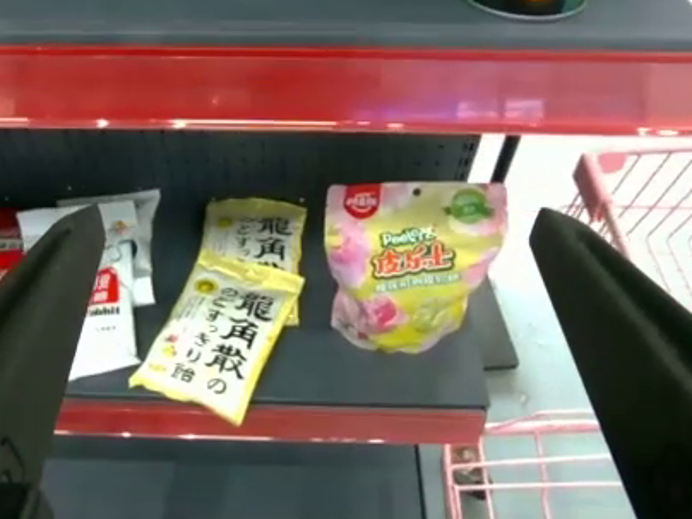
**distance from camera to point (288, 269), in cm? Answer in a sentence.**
The distance between the lens and point (288, 269) is 68.1 centimeters.

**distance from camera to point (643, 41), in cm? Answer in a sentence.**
The distance between the lens and point (643, 41) is 28.9 centimeters.

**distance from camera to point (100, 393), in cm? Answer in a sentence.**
The distance between the lens and point (100, 393) is 58.1 centimeters.

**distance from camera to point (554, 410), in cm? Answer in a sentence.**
The distance between the lens and point (554, 410) is 120.2 centimeters.

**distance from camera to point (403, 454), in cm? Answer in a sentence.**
The distance between the lens and point (403, 454) is 102.1 centimeters.

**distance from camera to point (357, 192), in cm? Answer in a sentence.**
The distance between the lens and point (357, 192) is 54.5 centimeters.

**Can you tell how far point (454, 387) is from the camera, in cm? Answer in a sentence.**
The range from the camera to point (454, 387) is 65.0 centimeters.

